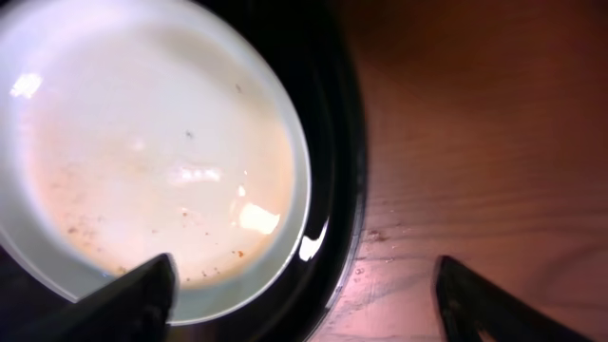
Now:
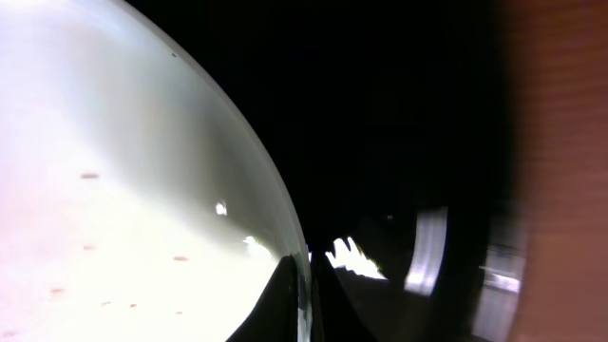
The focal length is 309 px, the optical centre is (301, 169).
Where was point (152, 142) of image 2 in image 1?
[180, 112]
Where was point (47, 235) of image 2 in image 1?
[121, 167]
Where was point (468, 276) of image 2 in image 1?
[350, 181]
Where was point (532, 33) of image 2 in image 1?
[355, 52]
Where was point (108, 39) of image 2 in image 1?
[162, 62]
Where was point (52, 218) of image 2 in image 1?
[124, 157]
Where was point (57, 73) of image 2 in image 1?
[136, 79]
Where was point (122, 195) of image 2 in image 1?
[163, 141]
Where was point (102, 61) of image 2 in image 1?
[158, 72]
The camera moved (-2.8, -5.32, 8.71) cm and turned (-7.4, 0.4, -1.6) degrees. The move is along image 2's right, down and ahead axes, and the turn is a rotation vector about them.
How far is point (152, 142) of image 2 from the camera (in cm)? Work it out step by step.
In image 1: (180, 112)
Lens distortion: small
With the camera's turn undone = (180, 112) rotated by (7.4, -0.4, 1.6) degrees = (176, 66)
Parallax in y = 66 − 142 = -76 px
Pixels from centre = 66 − 169 = -103 px
Depth = (focal length × move down − pixels from centre × move ahead) ÷ parallax = (309 × (-5.32) − (-103) × 8.71) ÷ (-76) = (-1643.88 − (-897.13)) ÷ (-76) = -746.75 ÷ (-76) = 9.8 cm
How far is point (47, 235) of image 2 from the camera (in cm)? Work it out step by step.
In image 1: (121, 167)
Lens distortion: small
With the camera's turn undone = (121, 167) rotated by (7.4, -0.4, 1.6) degrees = (117, 122)
Parallax in y = 122 − 235 = -113 px
Pixels from centre = 122 − 169 = -47 px
Depth = (focal length × move down − pixels from centre × move ahead) ÷ parallax = (309 × (-5.32) − (-47) × 8.71) ÷ (-113) = (-1643.88 − (-409.37)) ÷ (-113) = -1234.51 ÷ (-113) = 10.9 cm
